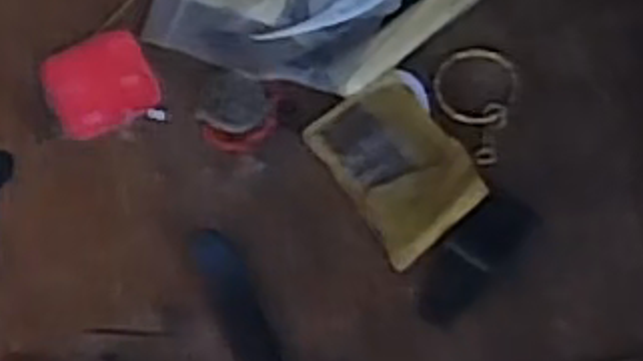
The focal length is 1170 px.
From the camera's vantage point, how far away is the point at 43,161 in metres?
0.36

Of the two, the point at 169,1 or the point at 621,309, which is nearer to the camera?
the point at 621,309

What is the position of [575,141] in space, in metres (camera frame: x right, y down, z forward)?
(0.076, -0.012, 0.346)

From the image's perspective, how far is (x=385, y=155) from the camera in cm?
34.6

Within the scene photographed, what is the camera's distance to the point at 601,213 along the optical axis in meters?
0.34

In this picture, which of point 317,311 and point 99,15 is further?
point 99,15

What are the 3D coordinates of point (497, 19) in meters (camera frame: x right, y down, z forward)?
(0.055, -0.050, 0.360)

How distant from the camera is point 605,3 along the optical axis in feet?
1.17

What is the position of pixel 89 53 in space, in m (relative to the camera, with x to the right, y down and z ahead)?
(-0.072, -0.040, 0.366)

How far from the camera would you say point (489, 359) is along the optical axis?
0.32m

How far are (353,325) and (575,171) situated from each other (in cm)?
8.0

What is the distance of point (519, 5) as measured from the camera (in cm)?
36.1

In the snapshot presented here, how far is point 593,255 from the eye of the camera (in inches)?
13.14

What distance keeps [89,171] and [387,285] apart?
9.7cm

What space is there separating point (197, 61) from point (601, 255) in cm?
13.4

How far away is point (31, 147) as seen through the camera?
1.177 feet

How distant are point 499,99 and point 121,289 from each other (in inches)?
4.93

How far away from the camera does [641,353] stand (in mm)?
320

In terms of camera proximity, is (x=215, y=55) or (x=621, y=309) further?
(x=215, y=55)

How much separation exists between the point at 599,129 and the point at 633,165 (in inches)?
0.58

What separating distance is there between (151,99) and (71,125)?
25 mm
